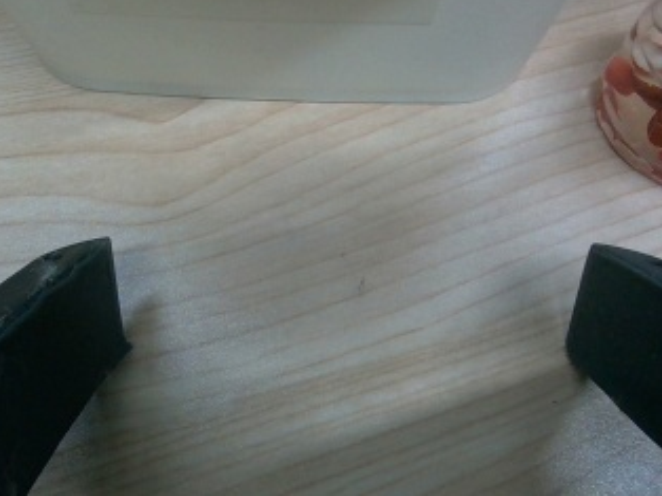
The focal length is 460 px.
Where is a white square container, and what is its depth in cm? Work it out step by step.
Location: (300, 45)
Endpoints: (34, 45), (534, 45)
Size in the image = 534 - 34 = 500 px
Real size ≈ 12.0 cm
Depth = focal length × real size / size in the image = 460 × 12.0 / 500 = 11.0 cm
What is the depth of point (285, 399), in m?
0.091
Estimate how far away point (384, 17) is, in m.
0.095
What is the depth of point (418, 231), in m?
0.106
